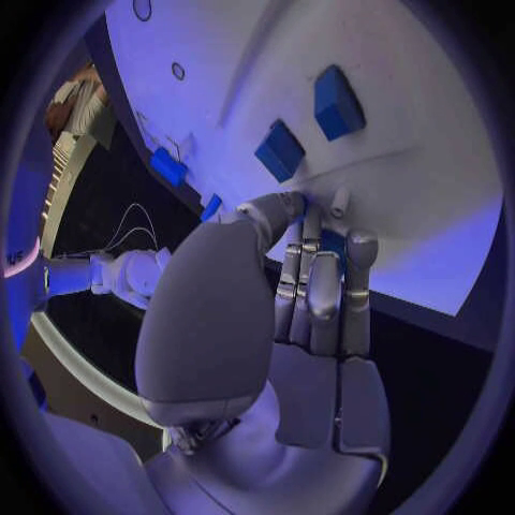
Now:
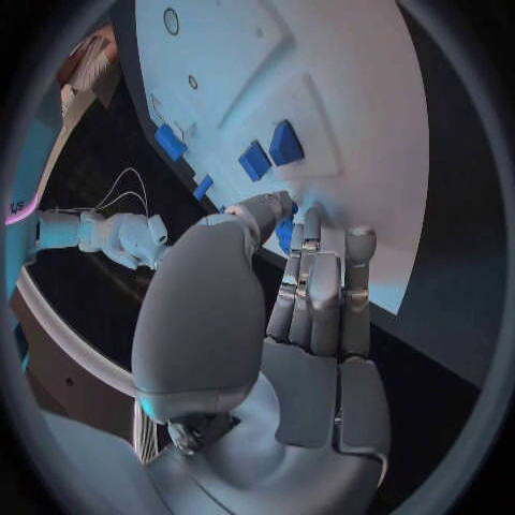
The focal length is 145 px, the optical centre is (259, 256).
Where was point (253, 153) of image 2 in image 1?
[277, 139]
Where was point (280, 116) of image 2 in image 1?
[321, 63]
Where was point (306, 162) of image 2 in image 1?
[365, 134]
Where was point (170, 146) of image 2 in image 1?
[168, 170]
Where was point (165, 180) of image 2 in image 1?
[172, 211]
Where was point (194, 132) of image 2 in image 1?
[193, 146]
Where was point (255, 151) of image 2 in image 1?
[280, 135]
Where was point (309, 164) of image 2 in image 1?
[368, 137]
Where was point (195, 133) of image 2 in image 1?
[193, 145]
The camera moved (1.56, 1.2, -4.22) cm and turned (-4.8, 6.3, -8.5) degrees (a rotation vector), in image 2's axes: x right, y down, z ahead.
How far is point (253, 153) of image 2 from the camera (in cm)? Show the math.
Match in image 1: (277, 139)
Lens distortion: too large to triangulate
Estimated depth ≈ 10.3 cm
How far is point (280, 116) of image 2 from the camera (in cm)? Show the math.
Match in image 1: (321, 63)
Lens distortion: too large to triangulate
Estimated depth ≈ 7.4 cm
